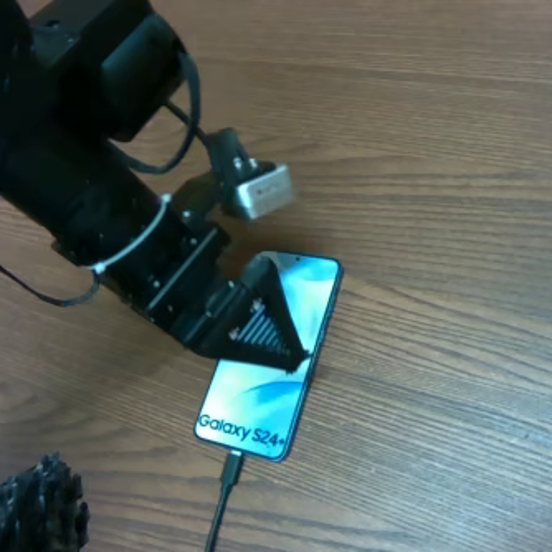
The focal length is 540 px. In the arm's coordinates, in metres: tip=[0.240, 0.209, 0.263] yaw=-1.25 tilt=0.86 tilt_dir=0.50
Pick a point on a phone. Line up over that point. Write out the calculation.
Phone: pixel (253, 397)
Where the gripper would land: (438, 518)
Error right in the image ≈ -0.130 m
Error up in the image ≈ 0.082 m
Image right, in the arm's axes = (cos(yaw), sin(yaw)) = (cos(-1.25), sin(-1.25)) = (0.315, -0.949)
Image up, in the arm's axes = (-sin(yaw), cos(yaw)) = (0.949, 0.315)
Move = error right × image right + error up × image up = -0.130 × (0.315, -0.949) + 0.082 × (0.949, 0.315) = (0.037, 0.149) m
Goal = tip + move = (0.240, 0.209) + (0.037, 0.149) = (0.277, 0.358) m
Length of the move = √(0.037² + 0.149²) = 0.154 m
Already lined up (within 0.02 m)? 0.154 ≥ 0.02, so no
